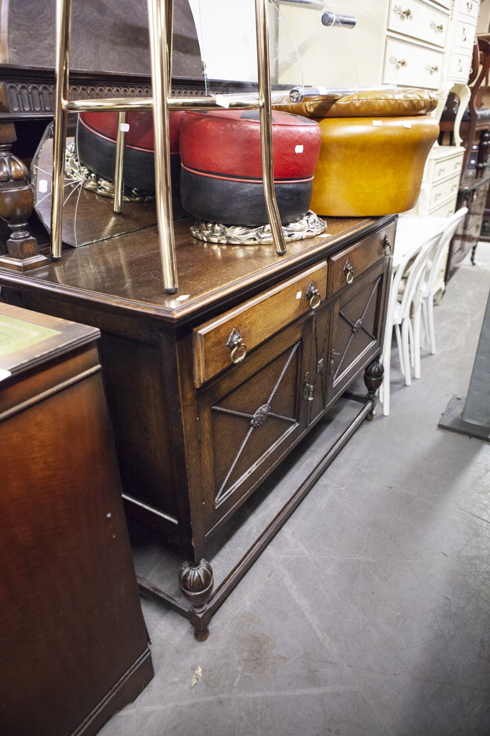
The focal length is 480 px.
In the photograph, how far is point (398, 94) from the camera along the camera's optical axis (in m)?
1.49

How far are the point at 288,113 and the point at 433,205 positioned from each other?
6.31 ft

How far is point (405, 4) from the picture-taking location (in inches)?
87.5

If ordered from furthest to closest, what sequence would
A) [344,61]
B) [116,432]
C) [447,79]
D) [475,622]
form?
1. [447,79]
2. [344,61]
3. [475,622]
4. [116,432]

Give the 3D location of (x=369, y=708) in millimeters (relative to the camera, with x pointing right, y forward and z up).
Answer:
(300, 1152, -820)

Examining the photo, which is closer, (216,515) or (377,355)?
(216,515)

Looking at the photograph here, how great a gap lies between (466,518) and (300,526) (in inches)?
23.6

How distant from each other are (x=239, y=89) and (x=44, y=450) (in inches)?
56.8

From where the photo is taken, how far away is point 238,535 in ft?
5.39

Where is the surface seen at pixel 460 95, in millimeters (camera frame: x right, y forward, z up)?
(1488, 3305, 1877)

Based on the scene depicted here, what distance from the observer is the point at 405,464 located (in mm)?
1990

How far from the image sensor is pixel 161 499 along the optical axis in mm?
1141

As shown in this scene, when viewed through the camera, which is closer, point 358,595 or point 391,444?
point 358,595

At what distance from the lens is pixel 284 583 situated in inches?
58.2

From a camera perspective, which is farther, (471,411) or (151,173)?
(471,411)

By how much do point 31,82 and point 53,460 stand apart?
35.3 inches

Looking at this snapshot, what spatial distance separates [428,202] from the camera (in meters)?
2.97

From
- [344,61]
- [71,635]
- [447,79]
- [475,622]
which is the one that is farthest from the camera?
[447,79]

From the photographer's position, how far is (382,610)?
4.57 ft

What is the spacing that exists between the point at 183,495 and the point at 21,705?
0.46 metres

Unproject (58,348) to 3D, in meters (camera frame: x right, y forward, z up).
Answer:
(-0.30, 0.77, 0.03)

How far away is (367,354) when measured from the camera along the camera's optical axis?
6.57 feet

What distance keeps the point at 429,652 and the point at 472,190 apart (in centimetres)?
355
